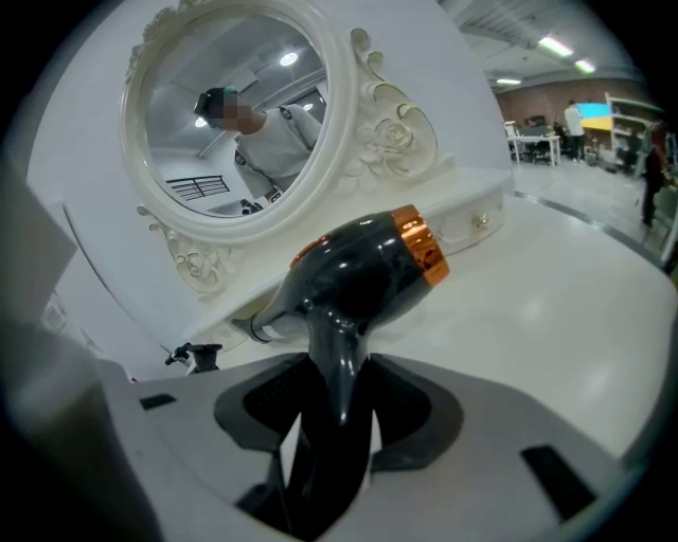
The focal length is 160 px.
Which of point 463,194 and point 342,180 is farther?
point 342,180

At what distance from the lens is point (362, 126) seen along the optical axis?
0.684ft

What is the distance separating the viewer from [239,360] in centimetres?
26.4

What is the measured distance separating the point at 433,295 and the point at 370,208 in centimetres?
19.2

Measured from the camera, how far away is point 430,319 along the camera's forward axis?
0.173 metres

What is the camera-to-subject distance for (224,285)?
0.353m

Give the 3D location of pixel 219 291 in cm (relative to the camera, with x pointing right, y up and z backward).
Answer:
(-31.9, -5.1, -36.1)

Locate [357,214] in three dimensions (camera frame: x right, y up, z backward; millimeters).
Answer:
(31, 110, -292)

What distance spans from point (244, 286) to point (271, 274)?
0.112 m

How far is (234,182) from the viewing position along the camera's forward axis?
381.0cm

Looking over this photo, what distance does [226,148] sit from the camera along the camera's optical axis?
3221 millimetres

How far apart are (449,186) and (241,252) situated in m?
0.408

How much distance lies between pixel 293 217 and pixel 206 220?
7.81 inches

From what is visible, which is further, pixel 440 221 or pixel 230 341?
pixel 230 341

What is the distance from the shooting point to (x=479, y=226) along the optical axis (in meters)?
0.175

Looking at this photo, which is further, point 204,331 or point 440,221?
point 204,331

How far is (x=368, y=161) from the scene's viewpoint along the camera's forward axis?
0.796 ft
